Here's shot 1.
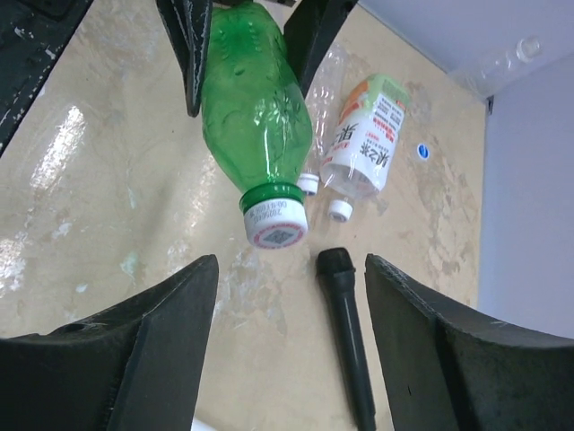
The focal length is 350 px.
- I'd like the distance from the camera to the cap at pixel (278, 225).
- 160 mm.
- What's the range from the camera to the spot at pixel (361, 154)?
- 451 mm.
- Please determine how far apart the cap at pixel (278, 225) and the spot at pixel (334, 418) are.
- 379 mm.
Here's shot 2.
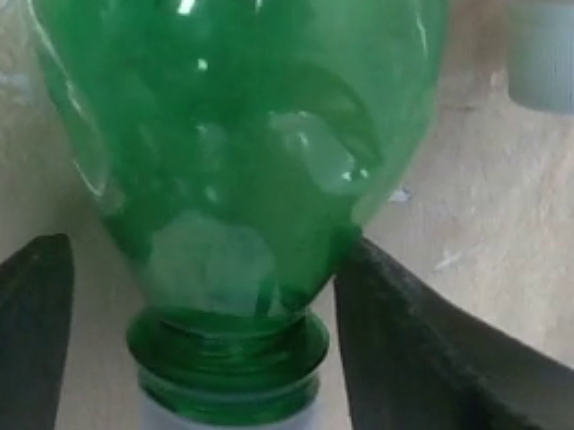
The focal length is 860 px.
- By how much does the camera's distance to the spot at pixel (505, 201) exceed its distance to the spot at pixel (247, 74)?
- 72 mm.
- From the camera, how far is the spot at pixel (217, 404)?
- 125 mm.
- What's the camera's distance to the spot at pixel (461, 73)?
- 168 mm.
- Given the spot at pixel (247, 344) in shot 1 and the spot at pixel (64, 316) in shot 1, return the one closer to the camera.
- The spot at pixel (64, 316) in shot 1.
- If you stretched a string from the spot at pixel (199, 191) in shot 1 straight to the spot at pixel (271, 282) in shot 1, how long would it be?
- 140 mm.
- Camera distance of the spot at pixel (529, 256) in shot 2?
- 183 mm.
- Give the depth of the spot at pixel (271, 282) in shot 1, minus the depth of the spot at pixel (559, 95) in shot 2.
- 297 mm.
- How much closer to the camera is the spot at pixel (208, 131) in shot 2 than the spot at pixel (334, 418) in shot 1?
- 332 mm.
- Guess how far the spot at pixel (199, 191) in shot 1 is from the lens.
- 415 mm.
